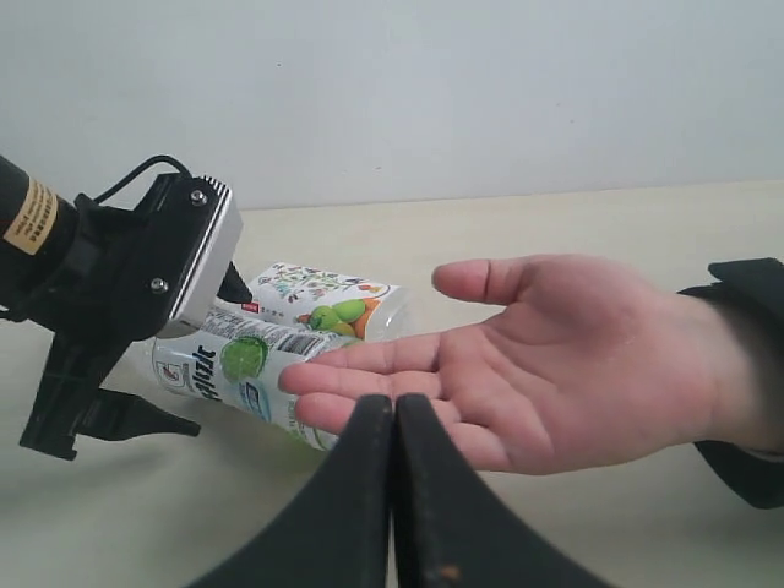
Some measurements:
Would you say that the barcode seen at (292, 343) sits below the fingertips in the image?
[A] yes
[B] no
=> [B] no
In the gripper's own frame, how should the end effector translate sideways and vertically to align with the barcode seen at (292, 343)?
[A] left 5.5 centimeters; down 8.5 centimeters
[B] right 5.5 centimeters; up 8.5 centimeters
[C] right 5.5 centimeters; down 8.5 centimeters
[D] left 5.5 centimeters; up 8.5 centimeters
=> [A] left 5.5 centimeters; down 8.5 centimeters
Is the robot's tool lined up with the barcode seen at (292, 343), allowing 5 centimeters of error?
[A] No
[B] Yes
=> [A] No
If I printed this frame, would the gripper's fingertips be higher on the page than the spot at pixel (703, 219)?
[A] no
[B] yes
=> [A] no
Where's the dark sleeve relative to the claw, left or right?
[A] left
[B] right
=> [B] right
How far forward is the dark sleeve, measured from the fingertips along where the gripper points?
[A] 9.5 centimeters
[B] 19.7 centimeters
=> [A] 9.5 centimeters
